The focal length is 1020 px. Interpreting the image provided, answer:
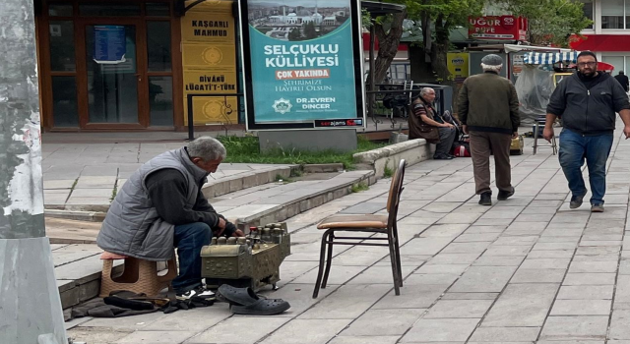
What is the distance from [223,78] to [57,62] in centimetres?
304

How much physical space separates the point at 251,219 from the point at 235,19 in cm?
1050

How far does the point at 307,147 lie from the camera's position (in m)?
15.0

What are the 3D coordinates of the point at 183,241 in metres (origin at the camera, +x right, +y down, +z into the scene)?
(-0.89, 0.47, 6.97)

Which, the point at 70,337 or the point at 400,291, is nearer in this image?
the point at 70,337

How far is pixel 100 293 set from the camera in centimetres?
701

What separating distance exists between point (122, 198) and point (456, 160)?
10.9 meters

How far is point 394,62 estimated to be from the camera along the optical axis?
1289 inches

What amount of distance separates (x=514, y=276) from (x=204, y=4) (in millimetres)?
12632

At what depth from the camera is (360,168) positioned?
559 inches

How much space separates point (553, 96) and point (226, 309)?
16.9ft

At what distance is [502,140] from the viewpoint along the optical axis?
1139 cm

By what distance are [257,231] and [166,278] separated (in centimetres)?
73

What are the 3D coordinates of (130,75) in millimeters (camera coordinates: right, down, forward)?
(-3354, -1762, 18609)

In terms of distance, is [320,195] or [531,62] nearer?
[320,195]

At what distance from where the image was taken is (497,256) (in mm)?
8227

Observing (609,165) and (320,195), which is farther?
(609,165)

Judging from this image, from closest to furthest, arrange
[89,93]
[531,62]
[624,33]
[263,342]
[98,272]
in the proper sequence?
[263,342] → [98,272] → [89,93] → [531,62] → [624,33]

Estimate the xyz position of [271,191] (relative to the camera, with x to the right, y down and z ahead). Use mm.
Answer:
(-513, 225, 12000)

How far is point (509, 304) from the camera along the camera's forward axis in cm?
647

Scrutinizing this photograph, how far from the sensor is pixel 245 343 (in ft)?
18.9

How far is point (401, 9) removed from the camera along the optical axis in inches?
756

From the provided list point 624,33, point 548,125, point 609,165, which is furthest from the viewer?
point 624,33
